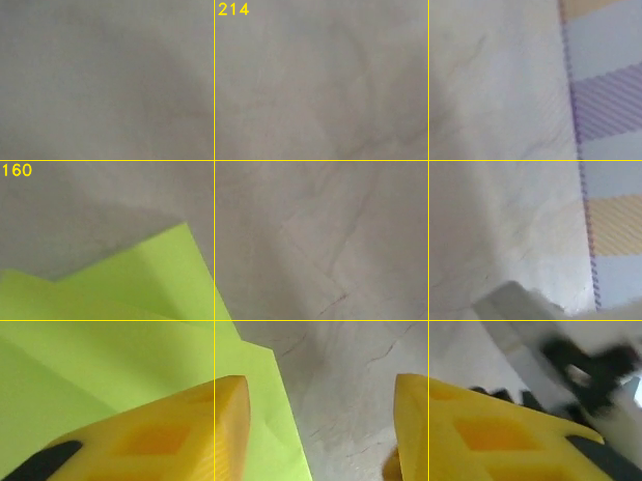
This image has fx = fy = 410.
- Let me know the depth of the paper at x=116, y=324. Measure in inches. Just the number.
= 5.9
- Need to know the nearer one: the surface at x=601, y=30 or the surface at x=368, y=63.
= surface at x=368, y=63
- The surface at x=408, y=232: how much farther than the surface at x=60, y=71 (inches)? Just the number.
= 5.3
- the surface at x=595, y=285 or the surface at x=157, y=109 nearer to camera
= surface at x=157, y=109
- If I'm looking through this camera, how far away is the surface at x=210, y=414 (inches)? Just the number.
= 2.8
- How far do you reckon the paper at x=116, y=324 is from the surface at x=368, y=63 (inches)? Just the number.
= 8.3
